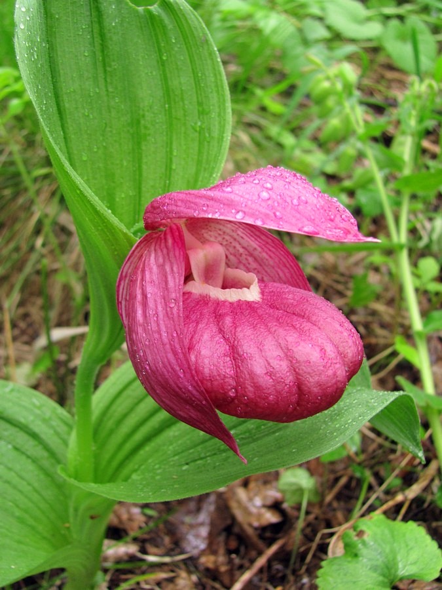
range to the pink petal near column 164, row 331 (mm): 207
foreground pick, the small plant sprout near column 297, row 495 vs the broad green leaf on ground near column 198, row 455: broad green leaf on ground
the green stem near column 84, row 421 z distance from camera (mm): 257
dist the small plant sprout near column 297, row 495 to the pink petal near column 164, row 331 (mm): 127
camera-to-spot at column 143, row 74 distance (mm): 242
